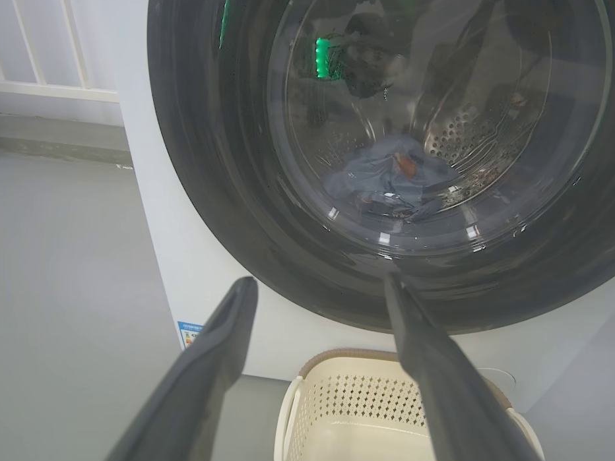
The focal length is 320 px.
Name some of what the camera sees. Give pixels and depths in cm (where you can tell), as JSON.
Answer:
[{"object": "drum", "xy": [469, 136]}, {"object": "clothes", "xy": [393, 177], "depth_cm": 40.0}]

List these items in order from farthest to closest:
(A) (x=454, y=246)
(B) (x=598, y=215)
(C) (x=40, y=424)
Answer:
(C) (x=40, y=424) > (A) (x=454, y=246) > (B) (x=598, y=215)

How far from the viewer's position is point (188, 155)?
320 mm

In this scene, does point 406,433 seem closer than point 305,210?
No

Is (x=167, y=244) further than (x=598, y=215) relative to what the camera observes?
Yes

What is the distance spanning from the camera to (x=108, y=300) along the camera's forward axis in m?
0.726

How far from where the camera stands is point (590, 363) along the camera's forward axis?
62.1cm

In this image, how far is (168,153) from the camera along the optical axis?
0.329m

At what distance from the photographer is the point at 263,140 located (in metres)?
0.334

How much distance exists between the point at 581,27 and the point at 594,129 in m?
0.087

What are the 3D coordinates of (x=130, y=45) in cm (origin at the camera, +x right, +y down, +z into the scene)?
(-16.0, -16.8, 30.6)

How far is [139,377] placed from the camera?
0.565m

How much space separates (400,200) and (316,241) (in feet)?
0.422

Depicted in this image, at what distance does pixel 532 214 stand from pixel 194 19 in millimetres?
369

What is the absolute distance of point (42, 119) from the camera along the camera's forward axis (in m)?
1.290

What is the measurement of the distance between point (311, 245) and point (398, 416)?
0.348 m

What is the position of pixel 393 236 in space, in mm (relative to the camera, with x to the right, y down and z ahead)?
(107, 8, 388)

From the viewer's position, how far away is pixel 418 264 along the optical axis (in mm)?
367
